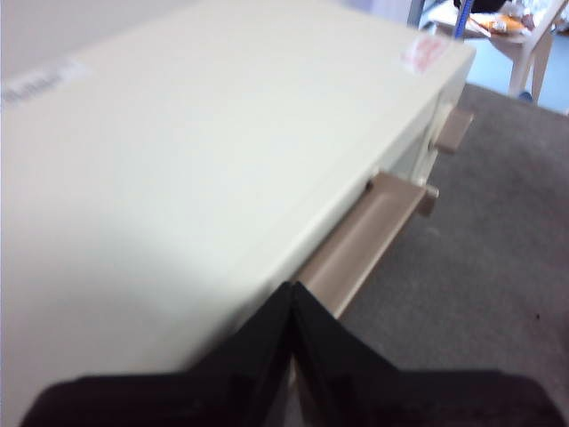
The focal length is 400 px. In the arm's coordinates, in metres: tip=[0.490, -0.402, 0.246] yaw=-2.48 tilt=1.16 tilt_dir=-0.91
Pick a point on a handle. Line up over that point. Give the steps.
Handle: at (336, 270)
Spot straight below the gripper: (294, 334)
Offset right in the image ~ 0.017 m
Offset up in the image ~ 0.035 m
Image right, in the arm's axes = (cos(yaw), sin(yaw)) = (cos(-2.48), sin(-2.48)) = (-0.789, -0.614)
Image up, in the arm's axes = (-sin(yaw), cos(yaw)) = (0.614, -0.789)
Move = offset right * image right + offset up * image up = 0.017 * (-0.789, -0.614) + 0.035 * (0.614, -0.789) = (0.008, -0.038) m
New position = tip + move = (0.490, -0.402) + (0.008, -0.038) = (0.498, -0.440) m
Length of the move = sqrt(0.008**2 + (-0.038)**2) = 0.039 m
Lined up already (within 0.02 m)? 0.039 >= 0.02, so no
